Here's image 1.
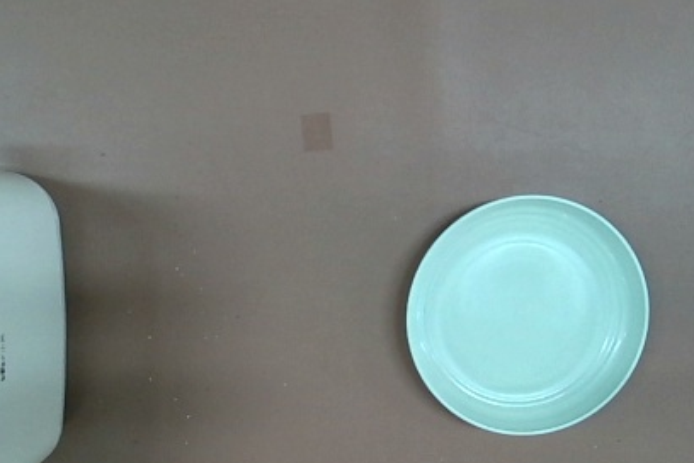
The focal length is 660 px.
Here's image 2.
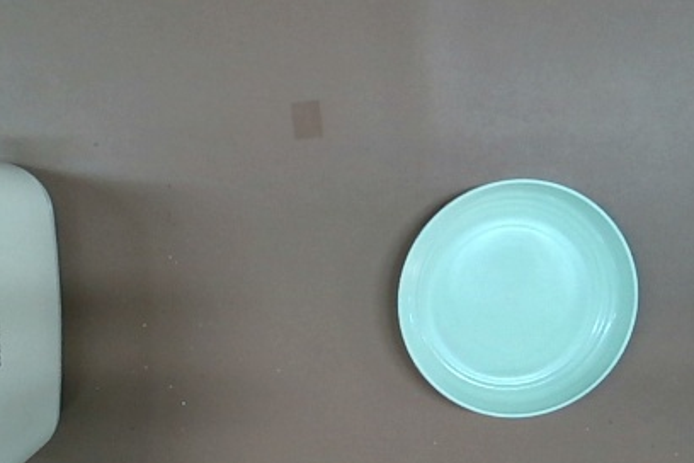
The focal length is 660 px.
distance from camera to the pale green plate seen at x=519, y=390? It's about 56.2cm away.
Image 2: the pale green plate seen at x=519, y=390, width 20.1cm, roughly.
